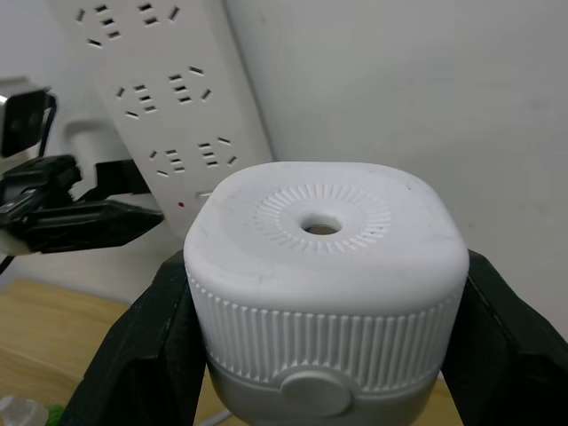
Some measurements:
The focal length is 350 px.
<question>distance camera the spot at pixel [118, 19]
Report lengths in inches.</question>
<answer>Maybe 6.7 in.</answer>
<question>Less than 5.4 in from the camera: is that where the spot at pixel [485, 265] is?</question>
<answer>yes</answer>
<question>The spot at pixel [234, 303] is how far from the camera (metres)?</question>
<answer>That's 0.059 m.</answer>
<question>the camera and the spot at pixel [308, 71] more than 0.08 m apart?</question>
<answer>yes</answer>
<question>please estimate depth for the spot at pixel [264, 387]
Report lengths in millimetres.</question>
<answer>I'd estimate 66 mm.</answer>
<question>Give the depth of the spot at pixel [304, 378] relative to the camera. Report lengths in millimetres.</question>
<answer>It's about 62 mm away.</answer>
